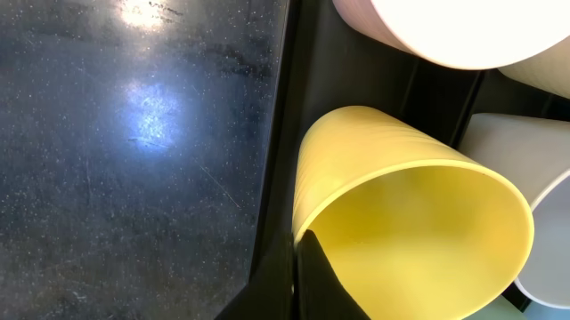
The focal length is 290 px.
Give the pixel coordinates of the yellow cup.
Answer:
(419, 240)

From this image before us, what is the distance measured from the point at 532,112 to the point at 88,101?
0.829 feet

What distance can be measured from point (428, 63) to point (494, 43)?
8.0 cm

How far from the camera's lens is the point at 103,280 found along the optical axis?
20.0 centimetres

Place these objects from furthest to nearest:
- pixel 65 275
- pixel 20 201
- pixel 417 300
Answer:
pixel 65 275
pixel 20 201
pixel 417 300

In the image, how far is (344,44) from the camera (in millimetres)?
158

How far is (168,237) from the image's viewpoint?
0.628 ft

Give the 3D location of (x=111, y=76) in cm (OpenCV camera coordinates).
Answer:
(-9.0, -4.6, 15.5)

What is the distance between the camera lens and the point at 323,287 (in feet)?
0.211

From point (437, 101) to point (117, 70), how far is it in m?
0.171

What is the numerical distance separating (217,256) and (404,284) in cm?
12.7

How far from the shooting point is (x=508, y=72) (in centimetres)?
15.2

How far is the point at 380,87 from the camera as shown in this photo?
0.168 m

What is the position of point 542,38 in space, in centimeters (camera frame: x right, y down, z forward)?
(7.6, -3.5, 8.2)

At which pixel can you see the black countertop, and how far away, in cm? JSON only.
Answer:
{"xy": [152, 120], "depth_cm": 16.6}

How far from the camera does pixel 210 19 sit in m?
0.148

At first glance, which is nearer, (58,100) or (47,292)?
(58,100)

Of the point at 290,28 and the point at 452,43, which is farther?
the point at 290,28

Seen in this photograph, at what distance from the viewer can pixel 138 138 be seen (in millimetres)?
168
